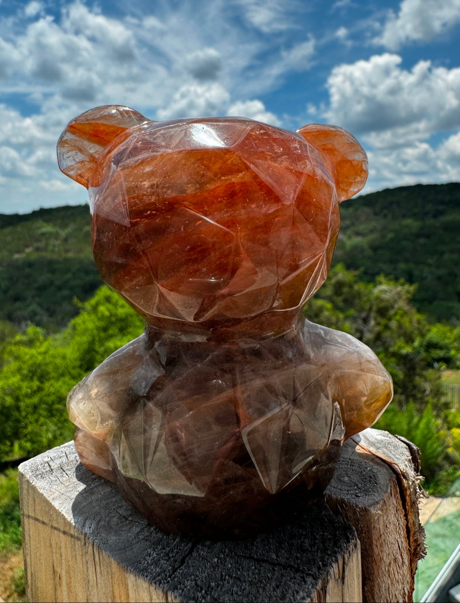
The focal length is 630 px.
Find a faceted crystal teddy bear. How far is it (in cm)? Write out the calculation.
Location: (217, 317)
Edge pixels: (205, 120), (232, 536)
Size in the image = sqrt((232 - 205)^2 + (536 - 120)^2) = 417 px
Physical size: about 10.0 cm
Depth = focal length * physical size / size in the image = 630 * 10.0 / 417 = 15.1 cm
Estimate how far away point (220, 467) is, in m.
0.149
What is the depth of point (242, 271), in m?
0.139
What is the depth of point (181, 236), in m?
0.138
